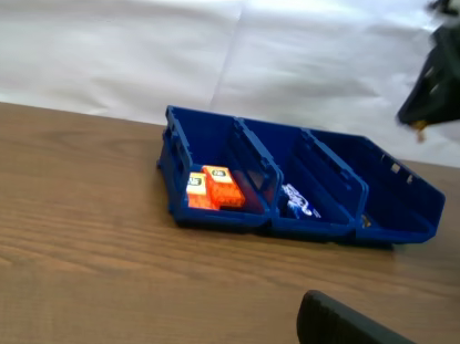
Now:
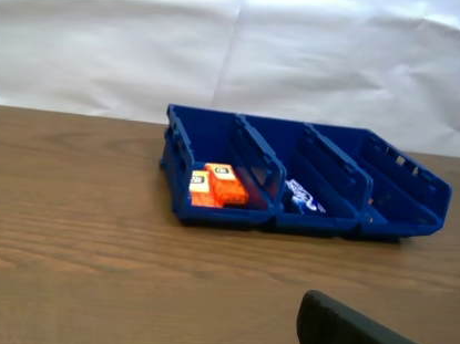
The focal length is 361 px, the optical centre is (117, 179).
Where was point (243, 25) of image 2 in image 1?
[244, 29]
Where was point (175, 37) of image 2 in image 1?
[176, 38]
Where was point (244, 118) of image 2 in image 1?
[242, 122]
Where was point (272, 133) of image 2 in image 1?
[270, 137]
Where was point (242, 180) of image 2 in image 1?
[239, 184]
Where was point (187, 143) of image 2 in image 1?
[186, 145]
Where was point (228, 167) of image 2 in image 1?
[225, 170]
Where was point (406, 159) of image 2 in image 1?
[401, 167]
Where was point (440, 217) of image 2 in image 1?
[433, 225]
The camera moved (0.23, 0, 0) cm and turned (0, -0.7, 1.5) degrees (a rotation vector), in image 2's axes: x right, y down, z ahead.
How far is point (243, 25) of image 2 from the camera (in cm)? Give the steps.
In image 1: (244, 29)
Lens distortion: small
With the camera's turn undone = (244, 29) rotated by (0, 0.7, -1.5) degrees = (245, 25)
Shift in x = 245 − 243 = 2 px, too small to triangulate
Depth ≈ 53.6 cm
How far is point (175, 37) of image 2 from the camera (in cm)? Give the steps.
In image 1: (176, 38)
Lens distortion: small
With the camera's turn undone = (176, 38) rotated by (0, 0.7, -1.5) degrees = (177, 36)
Shift in x = 177 − 175 = 2 px, too small to triangulate
Depth ≈ 54.0 cm
